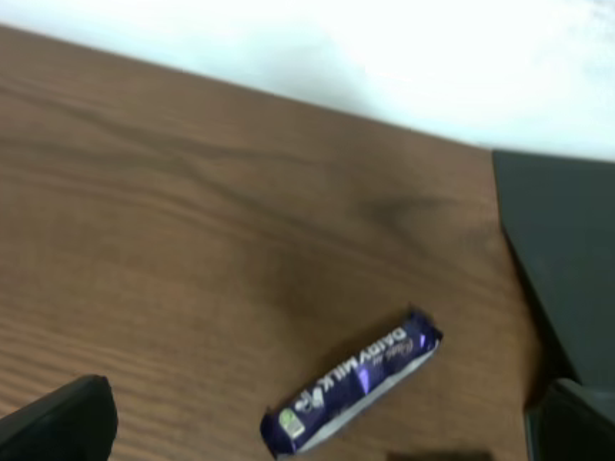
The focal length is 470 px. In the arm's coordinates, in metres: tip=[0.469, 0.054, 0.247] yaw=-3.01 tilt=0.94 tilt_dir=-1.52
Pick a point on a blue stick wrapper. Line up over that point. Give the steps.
Blue stick wrapper: pixel (296, 426)
Where the gripper would land: (284, 453)
Error right in the image ≈ 0.007 m
Error up in the image ≈ 0.016 m
Image right, in the arm's axes = (cos(yaw), sin(yaw)) = (cos(-3.01), sin(-3.01)) = (-0.991, -0.131)
Image up, in the arm's axes = (-sin(yaw), cos(yaw)) = (0.131, -0.991)
Move = error right × image right + error up × image up = 0.007 × (-0.991, -0.131) + 0.016 × (0.131, -0.991) = (-0.005, -0.017) m
Target = tip + move = (0.469, 0.054) + (-0.005, -0.017) = (0.464, 0.037) m
Distance to move = √((-0.005)² + (-0.017)²) = 0.018 m
Lined up before the move (within 0.02 m)? 0.018 < 0.02, so yes
